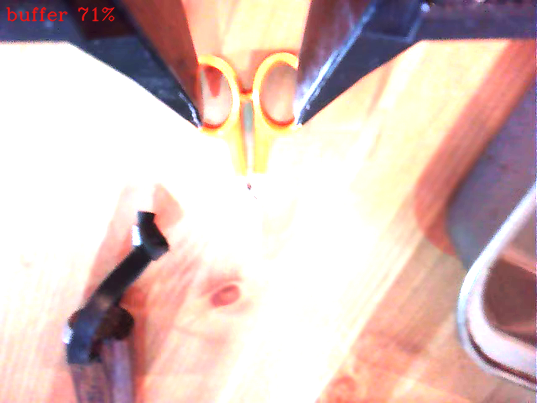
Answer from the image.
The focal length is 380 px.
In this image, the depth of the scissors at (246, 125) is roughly 166 millimeters.
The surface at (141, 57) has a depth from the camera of 85 millimeters.
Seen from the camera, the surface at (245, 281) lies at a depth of 194 millimeters.
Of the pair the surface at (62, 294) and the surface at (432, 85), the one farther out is the surface at (62, 294).
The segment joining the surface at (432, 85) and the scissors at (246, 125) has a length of 82 millimeters.
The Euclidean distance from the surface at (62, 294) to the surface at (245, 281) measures 92 millimeters.
